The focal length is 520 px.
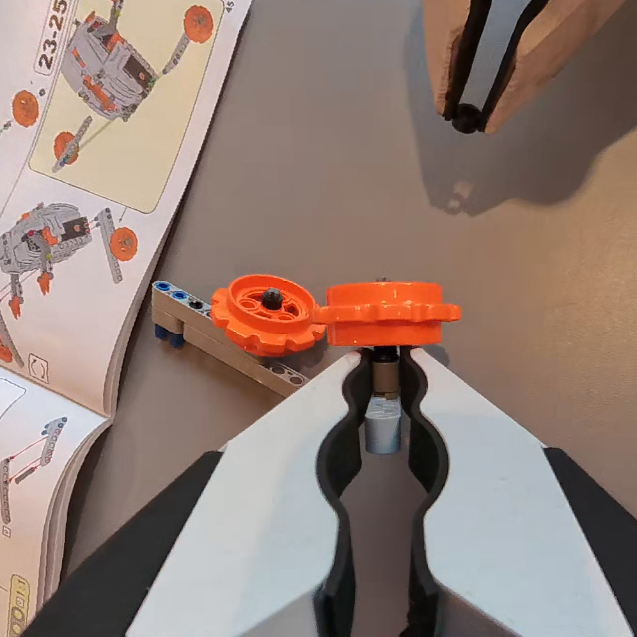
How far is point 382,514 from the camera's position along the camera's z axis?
18.3 cm

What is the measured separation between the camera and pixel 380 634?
0.177m

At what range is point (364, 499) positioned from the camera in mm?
187

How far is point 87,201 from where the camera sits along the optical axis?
0.808 ft

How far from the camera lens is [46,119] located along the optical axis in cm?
26.3

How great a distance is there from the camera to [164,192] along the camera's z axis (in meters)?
0.233

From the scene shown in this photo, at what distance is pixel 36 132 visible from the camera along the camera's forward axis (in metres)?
0.264

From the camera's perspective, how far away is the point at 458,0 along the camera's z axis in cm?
12.4

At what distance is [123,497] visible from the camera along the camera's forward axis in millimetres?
229
